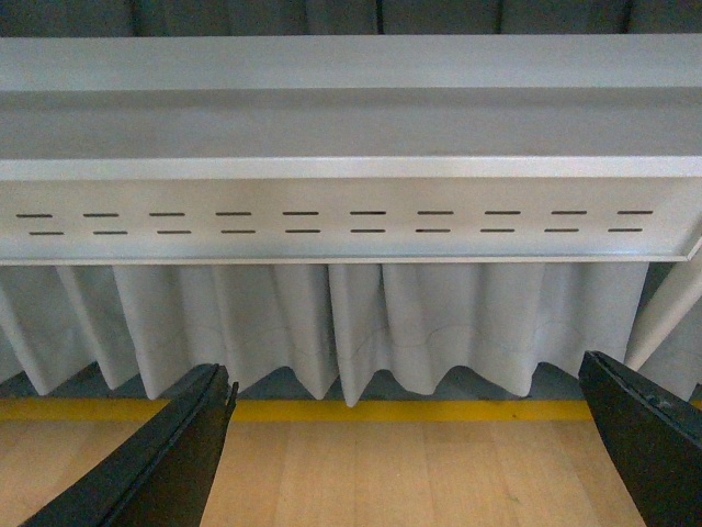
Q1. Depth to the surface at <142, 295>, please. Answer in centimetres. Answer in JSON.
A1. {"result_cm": 71}

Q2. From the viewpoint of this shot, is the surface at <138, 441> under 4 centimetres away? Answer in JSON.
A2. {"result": false}

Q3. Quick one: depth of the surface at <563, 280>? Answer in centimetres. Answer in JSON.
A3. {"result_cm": 75}

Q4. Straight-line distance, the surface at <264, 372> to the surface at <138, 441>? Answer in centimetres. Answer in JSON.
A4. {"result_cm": 75}

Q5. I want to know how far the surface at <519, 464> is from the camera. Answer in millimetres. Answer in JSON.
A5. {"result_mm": 716}

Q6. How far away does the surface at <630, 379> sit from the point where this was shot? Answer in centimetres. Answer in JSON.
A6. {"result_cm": 9}

